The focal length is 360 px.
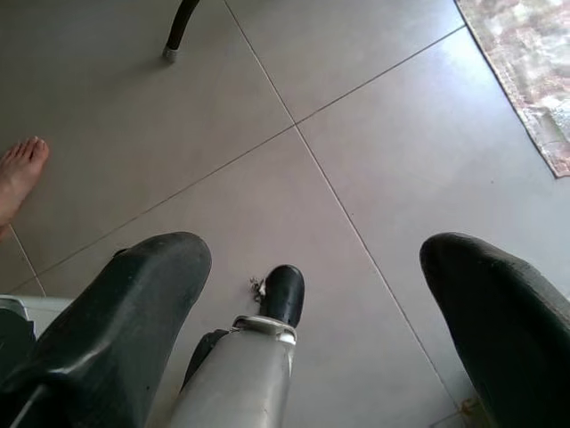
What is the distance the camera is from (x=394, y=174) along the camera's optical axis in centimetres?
64.2

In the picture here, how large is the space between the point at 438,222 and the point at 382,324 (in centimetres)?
20.6

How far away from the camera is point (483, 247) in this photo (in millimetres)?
81

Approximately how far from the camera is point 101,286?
0.066 meters

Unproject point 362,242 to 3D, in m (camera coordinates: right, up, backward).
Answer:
(0.137, -0.054, -0.648)

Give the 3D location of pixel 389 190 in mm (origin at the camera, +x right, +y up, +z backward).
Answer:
(185, 40, -643)

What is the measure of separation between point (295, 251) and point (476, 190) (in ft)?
1.105

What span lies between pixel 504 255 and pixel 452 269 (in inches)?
0.55

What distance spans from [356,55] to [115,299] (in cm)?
67.5

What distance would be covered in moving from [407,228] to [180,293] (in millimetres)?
606

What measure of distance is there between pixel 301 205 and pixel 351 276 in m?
0.156

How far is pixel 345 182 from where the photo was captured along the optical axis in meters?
0.650

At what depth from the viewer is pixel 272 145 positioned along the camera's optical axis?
661mm

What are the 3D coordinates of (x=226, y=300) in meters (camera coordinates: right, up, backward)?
(-0.108, -0.160, -0.667)

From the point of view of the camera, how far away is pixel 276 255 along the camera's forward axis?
0.661 metres

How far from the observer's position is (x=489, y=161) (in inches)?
24.82

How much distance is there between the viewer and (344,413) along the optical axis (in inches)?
25.77

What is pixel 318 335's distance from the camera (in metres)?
0.655
